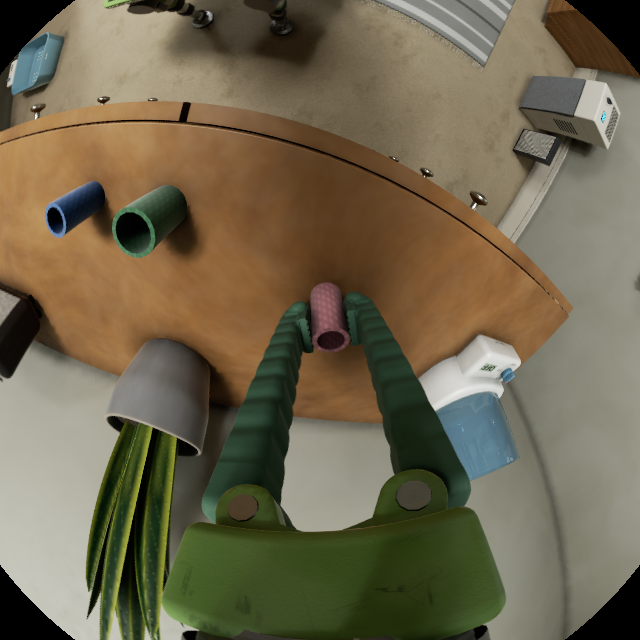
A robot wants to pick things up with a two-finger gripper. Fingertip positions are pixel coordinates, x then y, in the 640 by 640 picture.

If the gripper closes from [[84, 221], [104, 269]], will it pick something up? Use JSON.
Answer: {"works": false, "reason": "finger_hits_object"}

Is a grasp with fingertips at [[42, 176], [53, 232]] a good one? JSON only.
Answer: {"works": false, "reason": "misses"}

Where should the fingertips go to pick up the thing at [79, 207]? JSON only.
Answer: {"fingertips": [[67, 182], [85, 231]]}

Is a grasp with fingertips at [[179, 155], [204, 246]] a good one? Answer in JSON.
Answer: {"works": false, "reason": "misses"}

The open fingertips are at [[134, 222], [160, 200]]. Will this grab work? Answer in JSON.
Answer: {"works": false, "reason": "too_narrow"}

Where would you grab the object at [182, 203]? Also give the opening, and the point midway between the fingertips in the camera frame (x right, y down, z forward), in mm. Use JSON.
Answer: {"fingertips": [[133, 188], [171, 247]], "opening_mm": 65, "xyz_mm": [-142, -86, 159]}

